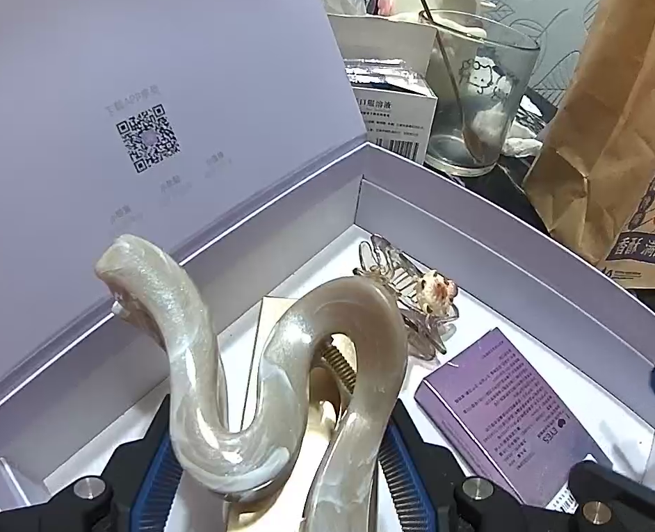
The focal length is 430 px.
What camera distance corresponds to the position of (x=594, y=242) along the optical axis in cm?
21.4

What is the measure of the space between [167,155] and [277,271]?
8.2 cm

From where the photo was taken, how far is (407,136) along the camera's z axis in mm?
255

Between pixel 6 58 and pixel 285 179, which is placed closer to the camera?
pixel 6 58

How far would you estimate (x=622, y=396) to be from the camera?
0.583 ft

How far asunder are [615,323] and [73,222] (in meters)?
0.225

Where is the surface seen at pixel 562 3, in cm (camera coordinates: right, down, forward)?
(34.4, -37.3, 45.5)

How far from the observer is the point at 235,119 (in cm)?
15.3

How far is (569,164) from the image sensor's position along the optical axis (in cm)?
23.6

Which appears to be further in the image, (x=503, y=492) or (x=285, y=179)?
(x=285, y=179)

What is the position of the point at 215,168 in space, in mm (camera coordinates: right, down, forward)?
(-41, -36, 150)

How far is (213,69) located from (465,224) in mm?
135

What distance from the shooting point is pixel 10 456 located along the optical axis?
0.108 m

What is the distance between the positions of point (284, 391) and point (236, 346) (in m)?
0.095

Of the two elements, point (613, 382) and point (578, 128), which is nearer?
point (613, 382)

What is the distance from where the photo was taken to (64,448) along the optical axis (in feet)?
0.430

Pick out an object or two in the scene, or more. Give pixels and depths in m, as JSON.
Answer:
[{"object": "open lilac gift box", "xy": [511, 249], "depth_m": 0.191}]

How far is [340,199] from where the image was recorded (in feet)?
0.713
